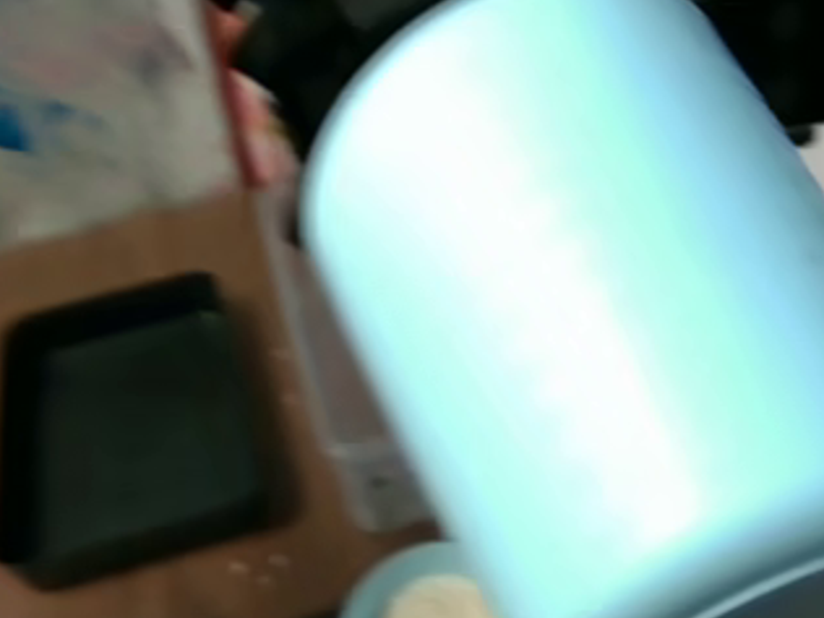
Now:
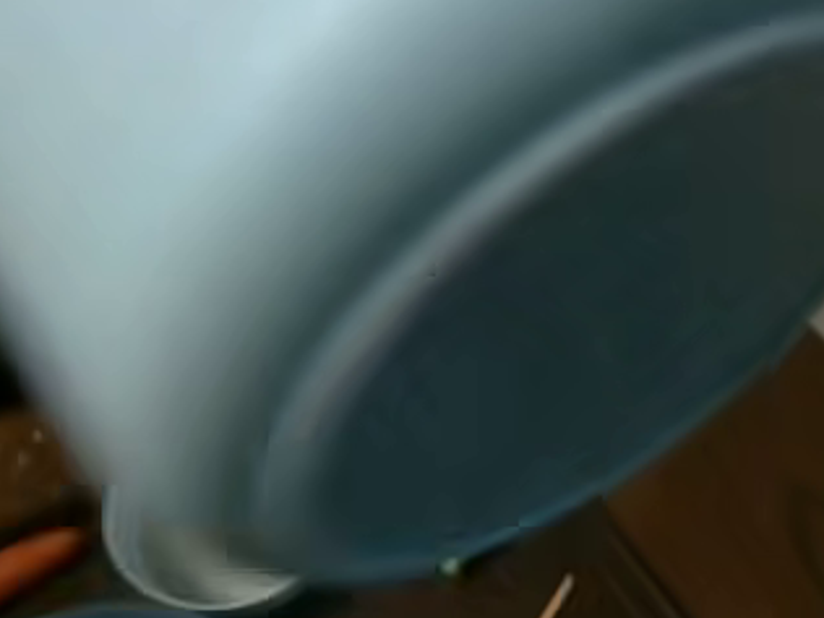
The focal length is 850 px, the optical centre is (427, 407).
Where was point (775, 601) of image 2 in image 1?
out of view
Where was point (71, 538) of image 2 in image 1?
out of view
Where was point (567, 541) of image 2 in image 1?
out of view
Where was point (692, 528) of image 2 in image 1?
out of view
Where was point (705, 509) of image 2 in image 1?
out of view
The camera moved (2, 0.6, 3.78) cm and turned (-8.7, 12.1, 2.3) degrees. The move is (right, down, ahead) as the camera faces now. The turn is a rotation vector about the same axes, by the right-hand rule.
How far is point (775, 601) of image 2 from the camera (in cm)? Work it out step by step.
Same point in image 1: out of view, so can't triangulate
Depth by eye ≈ 47.5 cm
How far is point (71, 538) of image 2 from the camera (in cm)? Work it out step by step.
Same point in image 1: out of view, so can't triangulate
Depth by eye ≈ 46.0 cm
